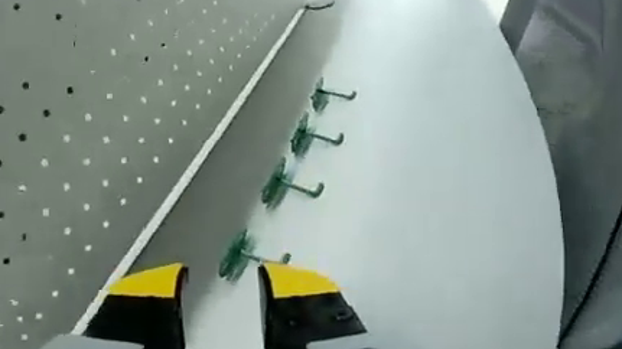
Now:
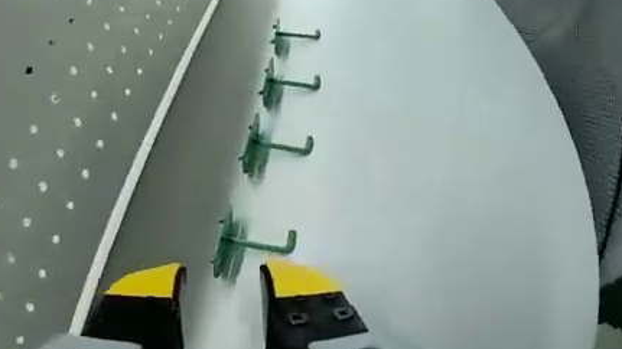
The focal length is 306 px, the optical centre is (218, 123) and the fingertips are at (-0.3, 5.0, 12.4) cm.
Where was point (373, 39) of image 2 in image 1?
[401, 104]
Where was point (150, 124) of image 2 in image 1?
[186, 169]
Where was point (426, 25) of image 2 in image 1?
[453, 96]
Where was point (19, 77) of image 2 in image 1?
[63, 94]
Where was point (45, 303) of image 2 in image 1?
[66, 295]
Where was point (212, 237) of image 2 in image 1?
[222, 248]
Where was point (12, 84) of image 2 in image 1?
[58, 100]
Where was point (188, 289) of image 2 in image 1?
[191, 290]
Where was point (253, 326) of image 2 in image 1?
[254, 328]
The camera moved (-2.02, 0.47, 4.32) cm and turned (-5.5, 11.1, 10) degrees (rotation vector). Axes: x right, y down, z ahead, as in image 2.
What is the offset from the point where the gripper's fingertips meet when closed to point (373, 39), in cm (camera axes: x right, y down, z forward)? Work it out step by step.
Same point in image 1: (401, 104)
Lens distortion: too large to triangulate
Estimated depth ≈ 24.2 cm
Right of the camera ≈ 13.8 cm
Down from the camera ≈ -7.5 cm
From the fingertips = (right, down, depth) - fingertips = (13.8, -7.5, 24.2) - (-0.3, 5.0, 12.4) = (14.1, -12.5, 11.8) cm
Would the fingertips close on that exact spot? no
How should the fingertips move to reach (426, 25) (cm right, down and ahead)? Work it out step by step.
Same point in image 1: (453, 96)
Lens distortion: too large to triangulate
Estimated depth ≈ 22.6 cm
Right of the camera ≈ 19.4 cm
Down from the camera ≈ -9.2 cm
From the fingertips = (right, down, depth) - fingertips = (19.4, -9.2, 22.6) - (-0.3, 5.0, 12.4) = (19.7, -14.2, 10.2) cm
Would the fingertips close on that exact spot? no
